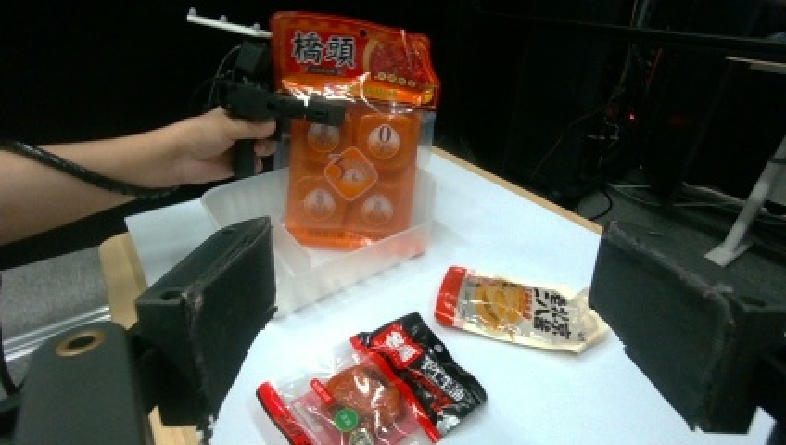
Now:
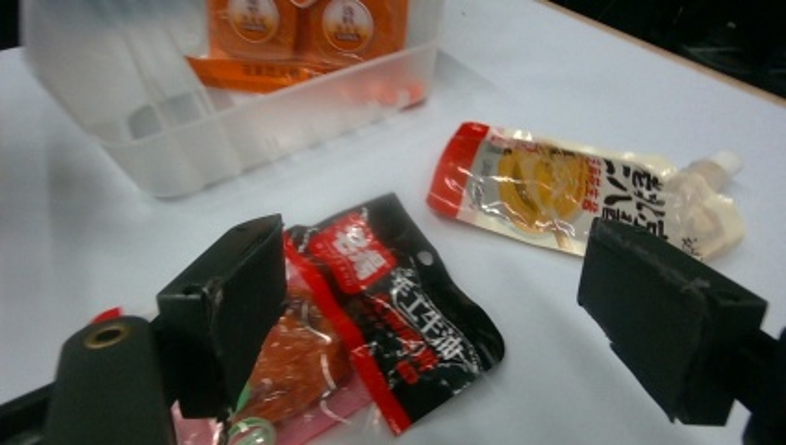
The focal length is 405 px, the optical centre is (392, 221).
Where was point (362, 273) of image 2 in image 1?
[404, 358]
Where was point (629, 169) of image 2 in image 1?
[548, 294]
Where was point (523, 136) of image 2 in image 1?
[487, 275]
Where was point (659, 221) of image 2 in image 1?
[565, 323]
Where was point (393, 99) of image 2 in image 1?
[406, 252]
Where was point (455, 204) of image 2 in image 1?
[452, 317]
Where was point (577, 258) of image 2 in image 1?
[522, 347]
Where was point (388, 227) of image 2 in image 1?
[415, 331]
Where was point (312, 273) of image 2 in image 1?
[377, 358]
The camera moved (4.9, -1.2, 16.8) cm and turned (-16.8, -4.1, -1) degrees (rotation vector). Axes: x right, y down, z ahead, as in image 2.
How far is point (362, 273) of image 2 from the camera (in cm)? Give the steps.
In image 1: (404, 358)
Lens distortion: small
With the camera's turn undone = (404, 358) rotated by (16.8, 4.1, 1) degrees = (431, 235)
Disparity in x = 431 - 362 = 69 px
Pixels from centre = 431 - 392 = 39 px
Depth = (focal length * move right - pixels from centre * move ahead) / disparity = (405 * 4.9 - 39 * 16.8) / 69 = (1984.5 - 655.2) / 69 = 1329.3 / 69 = 19.3 cm
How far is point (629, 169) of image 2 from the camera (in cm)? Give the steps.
In image 1: (548, 294)
Lens distortion: small
With the camera's turn undone = (548, 294) rotated by (16.8, 4.1, 1) degrees = (580, 178)
Disparity in x = 580 - 629 = -49 px
Pixels from centre = 580 - 392 = 188 px
Depth = (focal length * move right - pixels from centre * move ahead) / disparity = (405 * 4.9 - 188 * 16.8) / (-49) = (1984.5 - 3158.4) / (-49) = -1173.9 / (-49) = 24.0 cm
